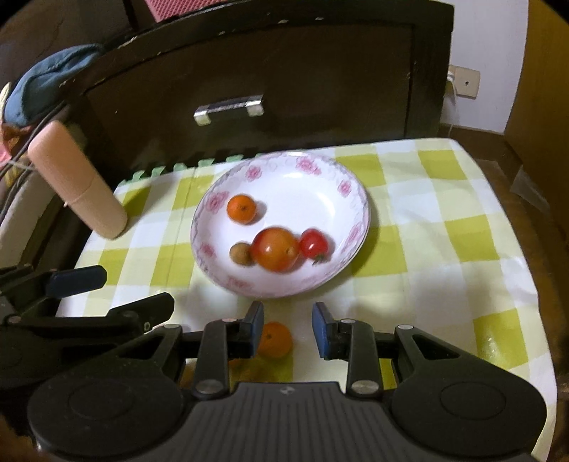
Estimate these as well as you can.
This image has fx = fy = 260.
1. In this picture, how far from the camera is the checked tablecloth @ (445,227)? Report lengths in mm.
Estimated at 253 millimetres.
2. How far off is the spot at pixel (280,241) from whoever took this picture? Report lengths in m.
0.234 metres.
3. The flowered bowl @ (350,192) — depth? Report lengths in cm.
About 27.2 centimetres from the camera.
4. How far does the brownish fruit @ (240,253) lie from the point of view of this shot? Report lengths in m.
It's 0.253 metres away.
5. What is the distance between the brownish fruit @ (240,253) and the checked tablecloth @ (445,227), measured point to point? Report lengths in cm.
My estimate is 21.9 centimetres.
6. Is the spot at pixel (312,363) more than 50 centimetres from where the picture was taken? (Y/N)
N.
